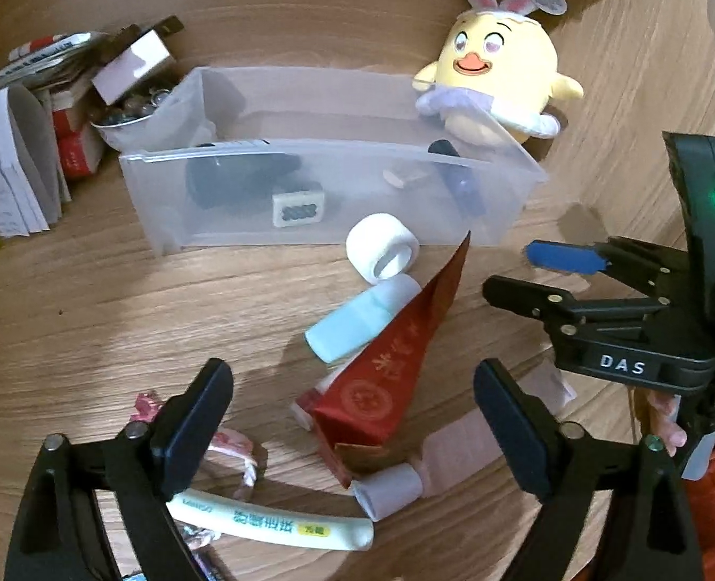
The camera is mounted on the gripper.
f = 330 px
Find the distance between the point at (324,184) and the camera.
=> about 17.0 centimetres
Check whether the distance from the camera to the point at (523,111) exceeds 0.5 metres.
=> no
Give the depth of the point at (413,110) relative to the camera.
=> about 29.1 centimetres
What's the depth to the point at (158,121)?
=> about 15.1 centimetres
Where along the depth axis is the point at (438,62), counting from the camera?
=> about 32.0 centimetres
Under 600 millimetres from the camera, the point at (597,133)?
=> yes
